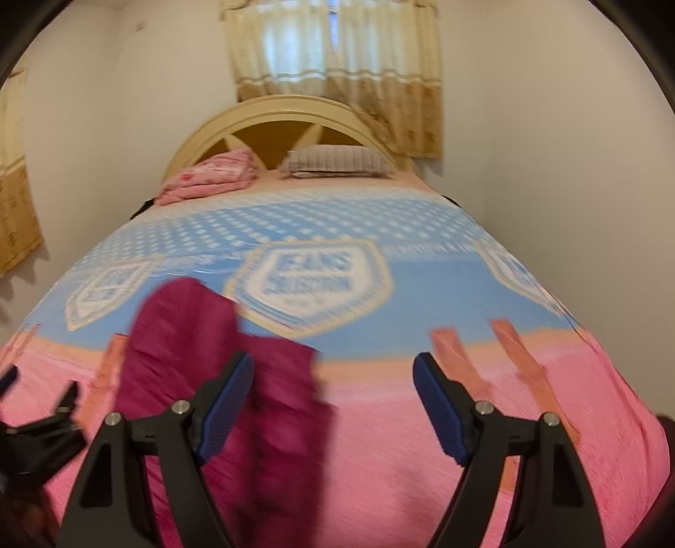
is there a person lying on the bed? no, nobody on it
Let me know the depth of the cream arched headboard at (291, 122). about 1.40 m
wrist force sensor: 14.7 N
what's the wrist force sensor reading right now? The wrist force sensor reads 14.7 N.
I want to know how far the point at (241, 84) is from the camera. about 1.24 m
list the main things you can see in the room bed, headboard, pillow, folded pink fabric, curtains, maroon garment
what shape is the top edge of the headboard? curved, like an arch
